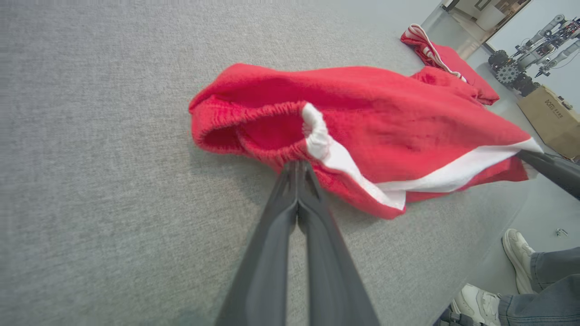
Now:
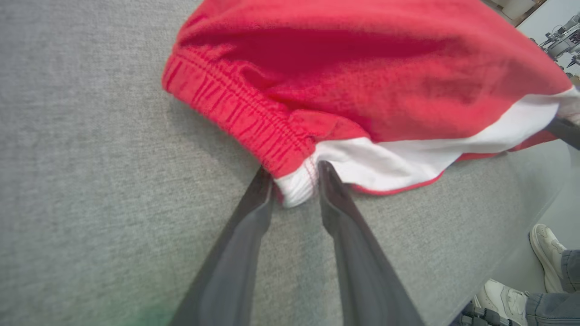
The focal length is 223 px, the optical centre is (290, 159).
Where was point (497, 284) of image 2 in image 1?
[473, 288]
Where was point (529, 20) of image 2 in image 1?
[500, 32]
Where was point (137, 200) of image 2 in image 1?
[193, 268]
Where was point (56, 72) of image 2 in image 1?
[118, 166]
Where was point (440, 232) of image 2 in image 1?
[414, 264]
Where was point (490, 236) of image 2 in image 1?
[455, 261]
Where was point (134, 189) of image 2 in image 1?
[191, 260]
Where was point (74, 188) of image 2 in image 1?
[148, 264]
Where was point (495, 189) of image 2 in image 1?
[460, 220]
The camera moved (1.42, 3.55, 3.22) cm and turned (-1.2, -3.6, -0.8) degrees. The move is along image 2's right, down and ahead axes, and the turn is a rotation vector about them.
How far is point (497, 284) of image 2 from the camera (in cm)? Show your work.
Same point in image 1: (473, 288)
Lens distortion: too large to triangulate
Depth ≈ 51.3 cm
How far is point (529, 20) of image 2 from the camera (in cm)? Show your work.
Same point in image 1: (500, 32)
Lens distortion: too large to triangulate
Depth ≈ 232.3 cm
